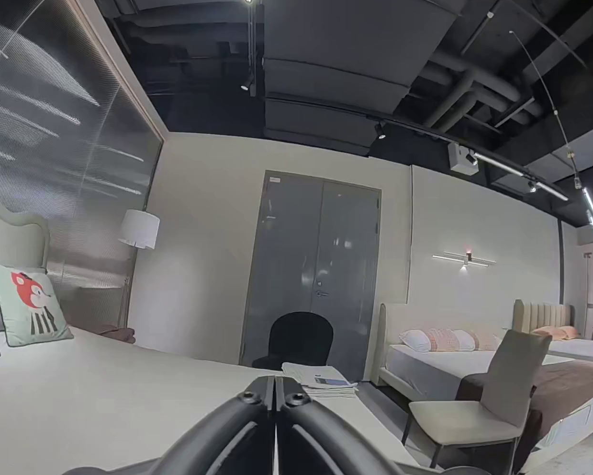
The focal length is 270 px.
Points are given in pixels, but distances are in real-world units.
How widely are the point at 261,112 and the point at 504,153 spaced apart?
147.67 inches

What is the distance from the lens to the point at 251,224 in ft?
10.09

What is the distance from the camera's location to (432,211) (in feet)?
11.07

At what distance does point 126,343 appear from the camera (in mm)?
1218

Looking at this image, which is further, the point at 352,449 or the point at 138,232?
the point at 138,232

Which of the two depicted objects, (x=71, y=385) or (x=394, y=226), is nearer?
(x=71, y=385)

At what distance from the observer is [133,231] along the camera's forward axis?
2.12 meters

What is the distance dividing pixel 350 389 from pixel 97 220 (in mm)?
2397

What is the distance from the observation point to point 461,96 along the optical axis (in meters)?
2.86

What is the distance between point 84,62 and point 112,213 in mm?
1451

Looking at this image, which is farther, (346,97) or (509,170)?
(509,170)

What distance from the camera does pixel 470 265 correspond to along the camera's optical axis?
3.27m

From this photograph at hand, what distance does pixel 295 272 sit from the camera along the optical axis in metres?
3.03

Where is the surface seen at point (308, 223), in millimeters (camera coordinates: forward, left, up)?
(3166, -140, 169)

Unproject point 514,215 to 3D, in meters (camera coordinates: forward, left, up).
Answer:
(3.580, -3.613, 0.446)

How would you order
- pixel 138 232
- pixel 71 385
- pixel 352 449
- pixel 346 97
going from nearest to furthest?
pixel 352 449 → pixel 71 385 → pixel 138 232 → pixel 346 97

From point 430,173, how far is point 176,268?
3.52 meters

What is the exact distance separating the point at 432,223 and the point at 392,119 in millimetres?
1507

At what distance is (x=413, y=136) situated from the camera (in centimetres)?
365.6

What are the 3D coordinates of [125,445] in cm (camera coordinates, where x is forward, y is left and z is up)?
(40.7, 38.5, -46.3)

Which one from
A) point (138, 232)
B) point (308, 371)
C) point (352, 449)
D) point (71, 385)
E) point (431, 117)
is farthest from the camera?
point (431, 117)

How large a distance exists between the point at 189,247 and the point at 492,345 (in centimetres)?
371.6

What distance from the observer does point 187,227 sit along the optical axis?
9.778 feet
